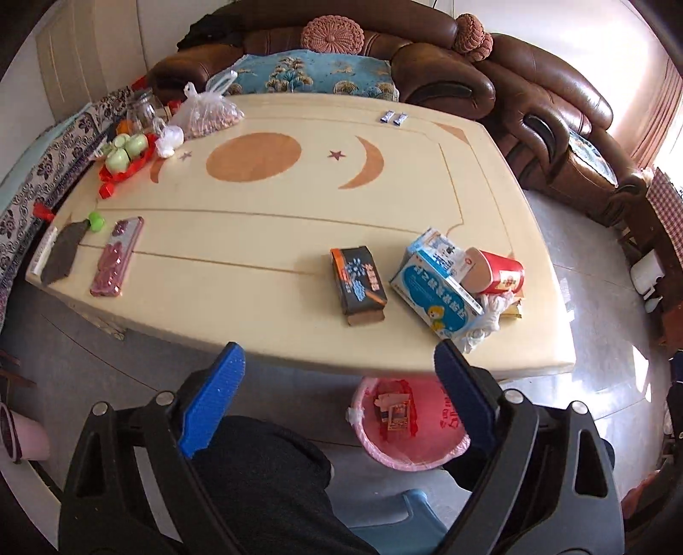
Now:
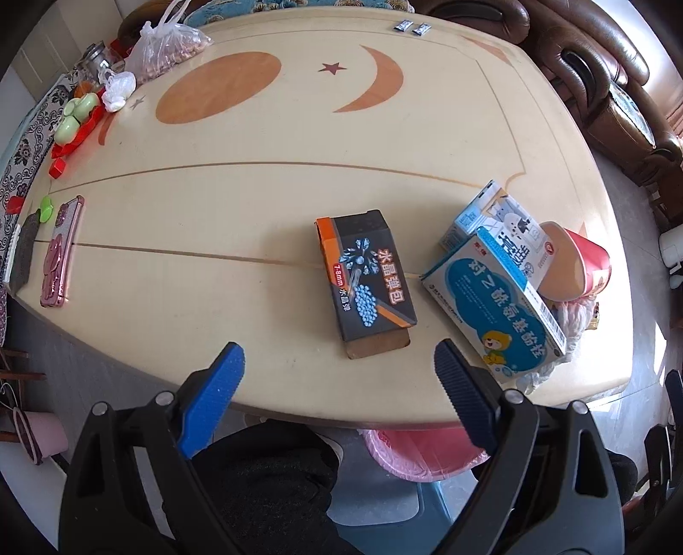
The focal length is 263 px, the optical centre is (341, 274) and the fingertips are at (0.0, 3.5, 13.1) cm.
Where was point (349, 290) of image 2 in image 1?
[350, 282]
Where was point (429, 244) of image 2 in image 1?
[394, 264]
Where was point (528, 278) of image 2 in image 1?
[452, 276]
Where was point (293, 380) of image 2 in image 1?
[313, 339]
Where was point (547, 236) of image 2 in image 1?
[467, 255]
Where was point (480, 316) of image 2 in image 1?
[424, 298]
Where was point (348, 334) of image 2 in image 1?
[349, 305]
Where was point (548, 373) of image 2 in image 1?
[479, 336]
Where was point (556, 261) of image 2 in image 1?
[474, 268]
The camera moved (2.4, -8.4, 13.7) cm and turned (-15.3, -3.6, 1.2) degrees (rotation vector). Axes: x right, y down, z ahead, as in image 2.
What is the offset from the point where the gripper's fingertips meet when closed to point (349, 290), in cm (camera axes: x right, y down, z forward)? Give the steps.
Same point in image 1: (350, 282)
Lens distortion: small
With the camera's turn undone = (350, 282) rotated by (15.3, 3.6, -1.2) degrees = (367, 210)
Disparity in y = 210 - 290 = -80 px
Pixels from centre = 210 - 274 = -64 px
Depth = (focal length · move down - pixels from centre · move ahead) / disparity = (263 · (-8.4) - (-64) · 13.7) / (-80) = (-2209.2 - (-876.8)) / (-80) = -1332.4 / (-80) = 16.7 cm
Right of the camera = (x - centre x) · depth / focal length = (349 - 341) · 16.7 / 263 = 0.5 cm
Down from the camera = (y - centre y) · depth / focal length = (290 - 274) · 16.7 / 263 = 1.0 cm
From the fingertips = (right, down, depth) - fingertips = (0.5, 1.0, 16.7) - (0.0, 3.5, 13.1) = (0.5, -2.5, 3.6) cm
If I closed now, would that point be between the fingertips? no
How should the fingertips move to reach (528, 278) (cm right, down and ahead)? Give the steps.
Same point in image 1: (452, 276)
Lens distortion: noticeable, but triangulation still works here
With the camera's turn undone = (452, 276) rotated by (15.3, 3.6, -1.2) degrees = (476, 200)
Disparity in y = 200 - 278 = -78 px
Pixels from centre = 200 - 274 = -74 px
Depth = (focal length · move down - pixels from centre · move ahead) / disparity = (263 · (-8.4) - (-74) · 13.7) / (-78) = (-2209.2 - (-1013.8)) / (-78) = -1195.4 / (-78) = 15.3 cm
Right of the camera ≈ 13.3 cm
Down from the camera ≈ 0.3 cm
From the fingertips = (right, down, depth) - fingertips = (13.3, 0.3, 15.3) - (0.0, 3.5, 13.1) = (13.3, -3.2, 2.2) cm
If I closed now, would that point be between the fingertips? no
